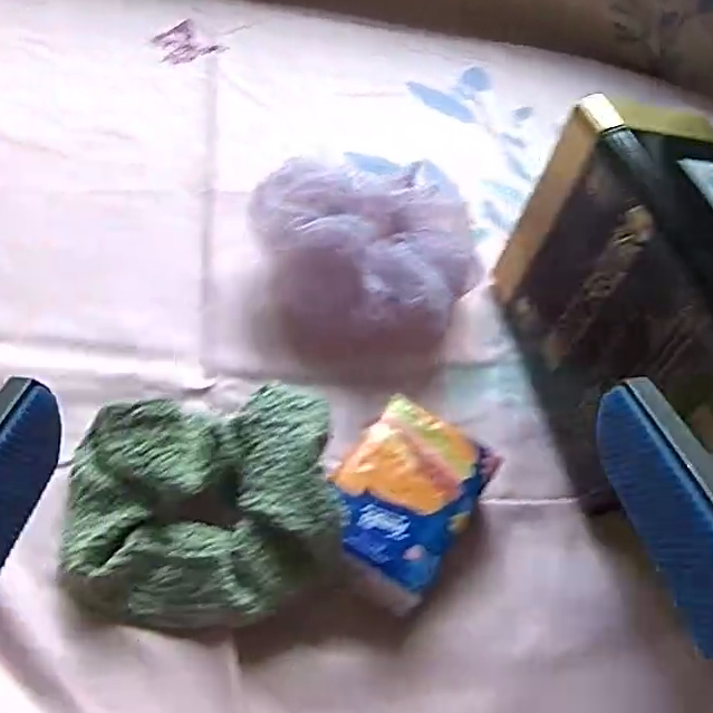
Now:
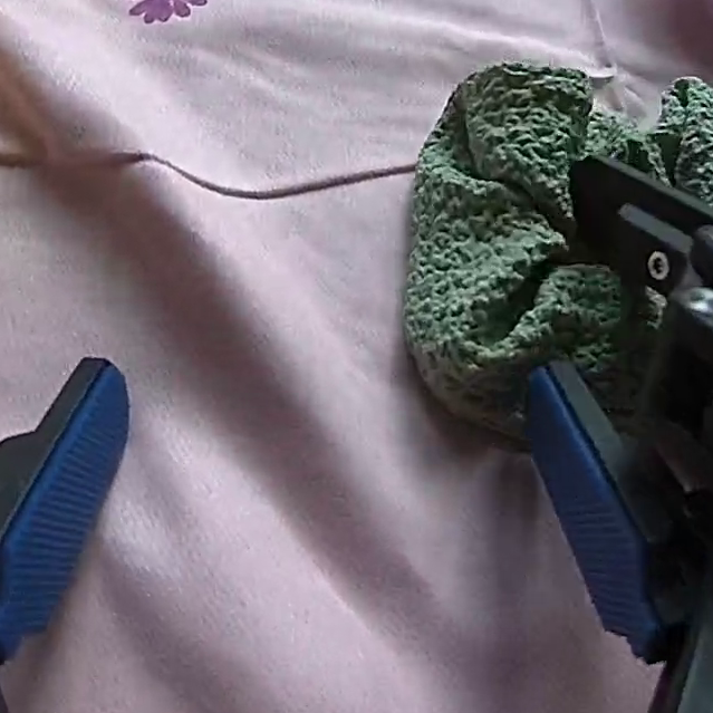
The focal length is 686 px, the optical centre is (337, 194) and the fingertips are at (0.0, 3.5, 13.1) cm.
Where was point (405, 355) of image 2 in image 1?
[62, 574]
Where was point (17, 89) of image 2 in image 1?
out of view
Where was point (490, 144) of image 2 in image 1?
[108, 454]
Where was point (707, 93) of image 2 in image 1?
[278, 394]
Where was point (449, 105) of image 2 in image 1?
[91, 426]
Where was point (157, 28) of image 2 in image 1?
out of view
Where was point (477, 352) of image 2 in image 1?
[88, 572]
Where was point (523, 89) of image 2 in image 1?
[127, 418]
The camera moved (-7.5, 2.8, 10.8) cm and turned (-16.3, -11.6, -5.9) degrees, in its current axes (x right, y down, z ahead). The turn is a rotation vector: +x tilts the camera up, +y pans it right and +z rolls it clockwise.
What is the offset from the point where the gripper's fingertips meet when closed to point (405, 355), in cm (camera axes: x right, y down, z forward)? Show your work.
Match in image 1: (62, 574)
Lens distortion: too large to triangulate
Depth by eye ≈ 13.0 cm
Right of the camera = (x − centre x) × depth ÷ focal length = (405 − 337) × 13.0 ÷ 686 = 1.3 cm
Down from the camera = (y − centre y) × depth ÷ focal length = (355 − 194) × 13.0 ÷ 686 = 3.1 cm
From the fingertips = (right, down, depth) − fingertips = (1.3, 3.1, 13.0) − (0.0, 3.5, 13.1) = (1.3, -0.4, -0.1) cm
Between the fingers? yes
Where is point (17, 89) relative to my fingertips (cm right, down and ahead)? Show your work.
Match in image 1: out of view, so can't triangulate
Depth by eye ≈ 14.0 cm
Right of the camera ≈ -7.1 cm
Down from the camera ≈ -2.3 cm
From the fingertips = (right, down, depth) − fingertips = (-7.1, -2.3, 14.0) − (0.0, 3.5, 13.1) = (-7.1, -5.8, 0.9) cm
Between the fingers? no
